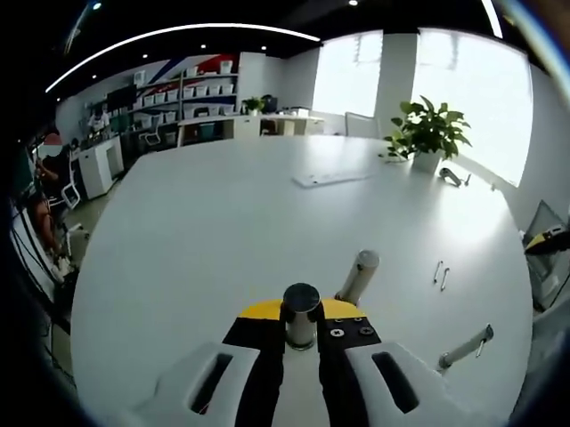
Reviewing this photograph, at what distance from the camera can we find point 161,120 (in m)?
3.22

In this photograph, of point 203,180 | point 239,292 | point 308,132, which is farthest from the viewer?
point 308,132

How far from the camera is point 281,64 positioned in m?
4.12

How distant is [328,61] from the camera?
2.99 meters

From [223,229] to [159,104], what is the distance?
197.33 inches

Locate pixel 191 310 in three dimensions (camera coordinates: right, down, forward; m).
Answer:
(-0.101, 0.089, 0.145)

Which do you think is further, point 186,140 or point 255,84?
point 255,84

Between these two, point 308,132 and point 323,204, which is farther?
point 308,132

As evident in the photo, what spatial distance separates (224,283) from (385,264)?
0.640 feet

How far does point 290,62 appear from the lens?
3.91m

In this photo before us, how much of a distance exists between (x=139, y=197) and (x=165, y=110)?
478.1 centimetres

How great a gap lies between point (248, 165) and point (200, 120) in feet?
8.00

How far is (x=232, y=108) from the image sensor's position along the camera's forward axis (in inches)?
158.97

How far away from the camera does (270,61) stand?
3924 mm

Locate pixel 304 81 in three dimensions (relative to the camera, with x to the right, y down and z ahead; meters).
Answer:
(0.155, -3.353, 3.760)

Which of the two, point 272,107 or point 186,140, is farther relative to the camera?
point 186,140

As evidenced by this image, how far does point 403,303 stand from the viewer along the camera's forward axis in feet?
0.56

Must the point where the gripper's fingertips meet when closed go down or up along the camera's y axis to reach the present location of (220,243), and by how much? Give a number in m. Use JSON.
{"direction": "up", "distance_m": 0.026}

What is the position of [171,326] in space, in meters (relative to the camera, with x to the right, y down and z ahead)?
(-0.117, 0.100, 0.125)

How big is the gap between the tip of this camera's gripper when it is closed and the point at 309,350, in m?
0.06

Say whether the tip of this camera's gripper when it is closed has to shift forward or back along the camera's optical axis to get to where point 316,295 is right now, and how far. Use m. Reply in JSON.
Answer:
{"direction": "back", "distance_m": 0.018}

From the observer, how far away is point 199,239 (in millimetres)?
229

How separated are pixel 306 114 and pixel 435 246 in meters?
3.82

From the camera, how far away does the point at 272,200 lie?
0.33 metres

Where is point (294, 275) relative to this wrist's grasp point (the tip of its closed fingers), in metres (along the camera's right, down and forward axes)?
(-0.007, 0.004, 0.085)

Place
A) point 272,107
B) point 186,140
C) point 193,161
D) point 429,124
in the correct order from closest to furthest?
point 193,161
point 429,124
point 272,107
point 186,140

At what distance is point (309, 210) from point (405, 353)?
0.28 metres
